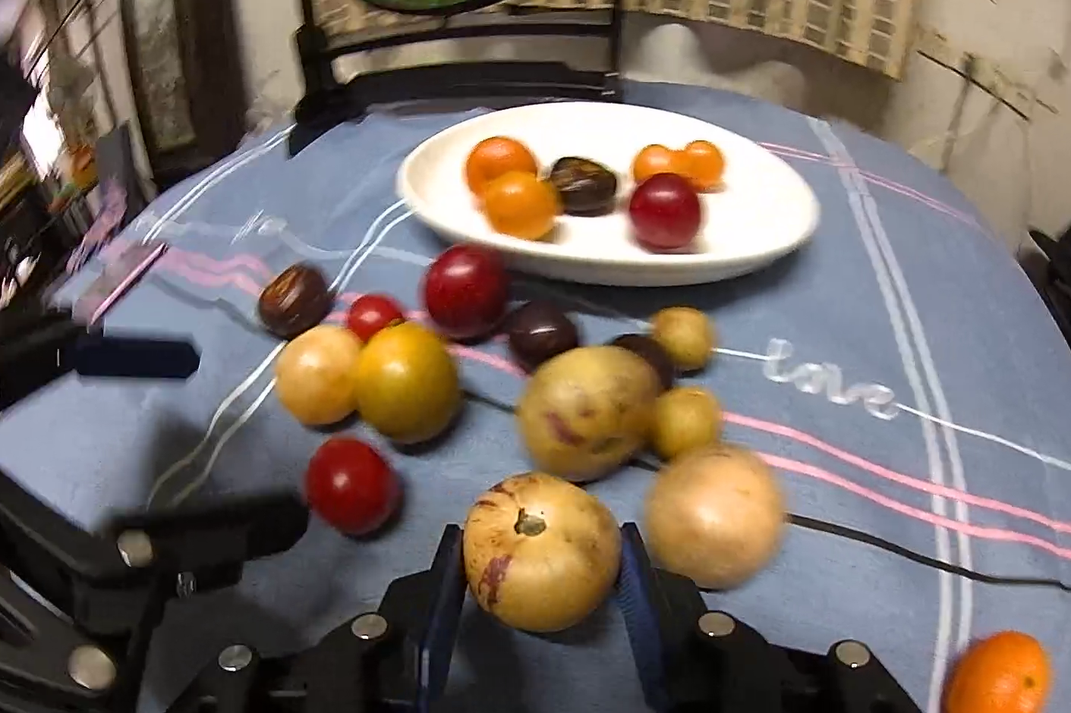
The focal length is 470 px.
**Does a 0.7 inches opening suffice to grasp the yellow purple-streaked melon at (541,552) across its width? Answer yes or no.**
No

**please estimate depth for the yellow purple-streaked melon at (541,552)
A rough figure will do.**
4 inches

